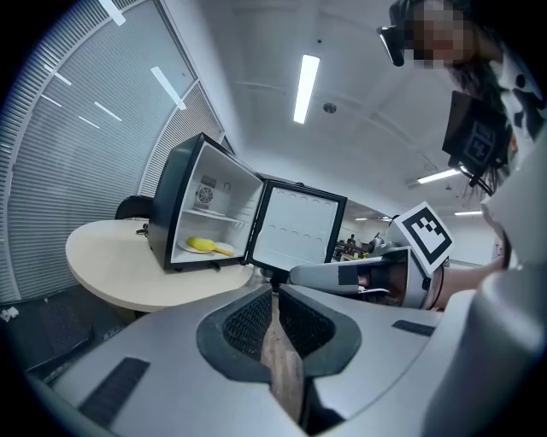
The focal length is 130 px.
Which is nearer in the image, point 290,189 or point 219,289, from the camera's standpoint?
point 219,289

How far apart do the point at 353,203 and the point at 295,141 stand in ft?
7.337

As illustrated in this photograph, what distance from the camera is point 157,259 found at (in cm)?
37.4

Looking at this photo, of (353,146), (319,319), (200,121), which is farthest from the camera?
(353,146)

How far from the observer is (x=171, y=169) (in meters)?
0.417

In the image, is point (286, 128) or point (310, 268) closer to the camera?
point (310, 268)

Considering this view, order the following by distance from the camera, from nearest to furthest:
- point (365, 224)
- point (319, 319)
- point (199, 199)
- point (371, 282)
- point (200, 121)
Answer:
point (319, 319) < point (371, 282) < point (199, 199) < point (200, 121) < point (365, 224)

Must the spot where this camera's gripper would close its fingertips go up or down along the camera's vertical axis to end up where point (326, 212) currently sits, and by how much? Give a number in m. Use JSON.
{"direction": "up", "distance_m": 0.084}

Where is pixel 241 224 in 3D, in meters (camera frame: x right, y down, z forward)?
(-0.181, 0.027, 0.695)

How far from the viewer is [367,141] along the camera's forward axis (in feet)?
8.179

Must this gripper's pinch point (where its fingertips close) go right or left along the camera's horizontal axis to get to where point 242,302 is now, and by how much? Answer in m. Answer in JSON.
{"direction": "left", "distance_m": 0.029}

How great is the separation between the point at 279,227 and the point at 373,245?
0.492 m

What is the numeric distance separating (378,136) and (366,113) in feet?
2.424

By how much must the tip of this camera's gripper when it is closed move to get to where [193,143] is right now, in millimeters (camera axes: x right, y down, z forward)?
(-273, -301, 237)

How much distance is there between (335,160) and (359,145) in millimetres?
820

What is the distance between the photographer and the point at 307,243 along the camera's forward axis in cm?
59.9

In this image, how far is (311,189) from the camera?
2.024ft

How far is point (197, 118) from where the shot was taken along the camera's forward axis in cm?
131.1

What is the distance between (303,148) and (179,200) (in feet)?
10.762

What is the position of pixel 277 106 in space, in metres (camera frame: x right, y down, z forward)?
(0.064, -2.553, 2.359)

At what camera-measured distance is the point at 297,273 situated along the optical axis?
0.120 metres

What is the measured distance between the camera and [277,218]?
642 millimetres

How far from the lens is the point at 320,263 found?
1.857 feet

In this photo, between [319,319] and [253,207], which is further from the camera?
[253,207]

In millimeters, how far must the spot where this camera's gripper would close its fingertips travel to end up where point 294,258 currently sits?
507

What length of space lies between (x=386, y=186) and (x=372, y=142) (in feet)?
4.204

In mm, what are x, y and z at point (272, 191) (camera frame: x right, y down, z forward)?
(-12, -142, 650)
